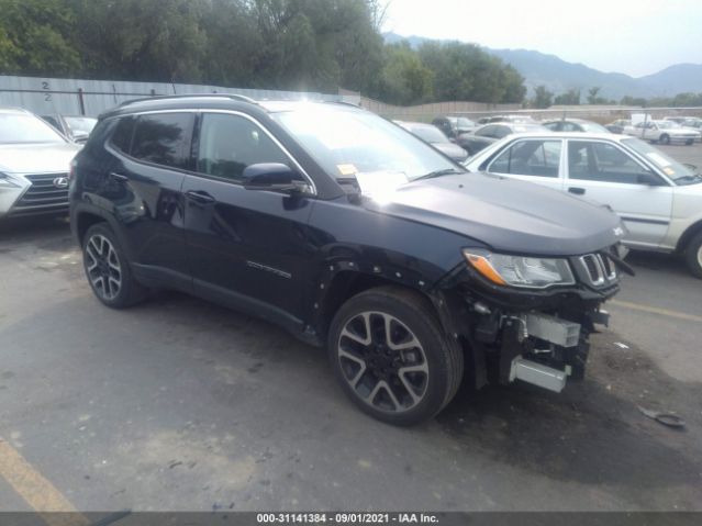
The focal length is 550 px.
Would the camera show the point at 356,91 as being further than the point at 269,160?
Yes

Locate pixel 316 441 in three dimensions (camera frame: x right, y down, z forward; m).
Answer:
(-0.19, 1.01, 3.09)

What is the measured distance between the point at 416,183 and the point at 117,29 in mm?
31815

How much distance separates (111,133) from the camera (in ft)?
15.8

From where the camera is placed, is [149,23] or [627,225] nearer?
[627,225]

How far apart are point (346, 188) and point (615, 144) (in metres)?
4.47

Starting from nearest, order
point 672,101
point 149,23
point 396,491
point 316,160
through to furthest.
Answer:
point 396,491, point 316,160, point 149,23, point 672,101

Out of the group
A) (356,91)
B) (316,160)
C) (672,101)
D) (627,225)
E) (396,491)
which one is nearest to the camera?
(396,491)

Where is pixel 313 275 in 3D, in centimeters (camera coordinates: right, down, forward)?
(-23, 7, 335)

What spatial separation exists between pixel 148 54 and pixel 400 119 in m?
15.0

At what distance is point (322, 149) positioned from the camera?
3.55 metres

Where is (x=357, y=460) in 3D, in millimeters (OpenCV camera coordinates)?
(35, 1057, 2942)

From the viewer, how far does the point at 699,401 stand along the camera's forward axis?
140 inches

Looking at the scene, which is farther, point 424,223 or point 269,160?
point 269,160

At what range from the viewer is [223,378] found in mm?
3777

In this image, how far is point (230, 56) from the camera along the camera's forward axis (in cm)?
3646

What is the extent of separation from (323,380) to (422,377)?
917mm

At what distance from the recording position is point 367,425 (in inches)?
128

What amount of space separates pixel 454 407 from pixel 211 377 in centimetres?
165

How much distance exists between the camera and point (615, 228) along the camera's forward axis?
130 inches

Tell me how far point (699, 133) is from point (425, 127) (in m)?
24.2

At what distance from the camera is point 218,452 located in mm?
2996

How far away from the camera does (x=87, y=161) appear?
16.3 feet
